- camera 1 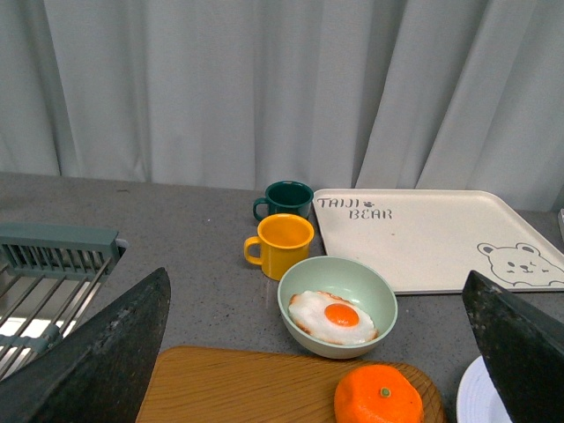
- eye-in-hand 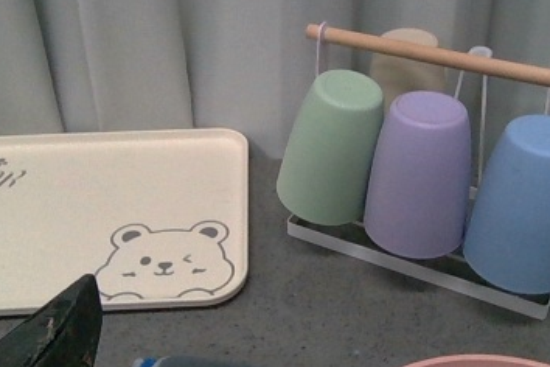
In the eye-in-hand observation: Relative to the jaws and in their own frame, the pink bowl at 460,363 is 8 cm to the right, 18 cm down and 15 cm forward.
